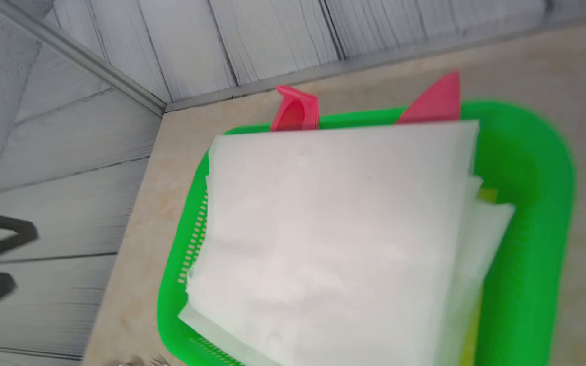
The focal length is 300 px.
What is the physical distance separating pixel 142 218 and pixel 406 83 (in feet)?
1.844

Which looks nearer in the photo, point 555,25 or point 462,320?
point 462,320

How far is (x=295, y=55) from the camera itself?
487 mm

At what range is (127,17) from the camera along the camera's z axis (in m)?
0.535

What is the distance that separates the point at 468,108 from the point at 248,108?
387mm

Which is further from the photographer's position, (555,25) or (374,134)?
(555,25)

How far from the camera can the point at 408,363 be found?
7.45 inches

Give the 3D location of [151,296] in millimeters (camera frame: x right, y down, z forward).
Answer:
(-264, 198, 534)

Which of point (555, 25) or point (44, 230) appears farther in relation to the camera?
point (44, 230)

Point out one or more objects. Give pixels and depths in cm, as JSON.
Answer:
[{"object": "folded raincoat", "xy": [334, 246], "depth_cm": 24.1}, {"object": "bright green basket", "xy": [549, 222], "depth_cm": 18.8}]

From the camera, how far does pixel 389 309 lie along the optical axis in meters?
0.205

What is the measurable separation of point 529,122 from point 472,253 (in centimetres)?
8.9

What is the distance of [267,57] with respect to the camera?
0.510m

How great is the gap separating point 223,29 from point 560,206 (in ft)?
1.519

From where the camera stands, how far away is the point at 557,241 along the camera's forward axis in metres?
0.182

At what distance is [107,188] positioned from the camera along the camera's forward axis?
650mm

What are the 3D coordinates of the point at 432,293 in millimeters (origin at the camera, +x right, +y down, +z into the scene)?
(91, 68, 194)

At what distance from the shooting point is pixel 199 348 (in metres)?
0.314
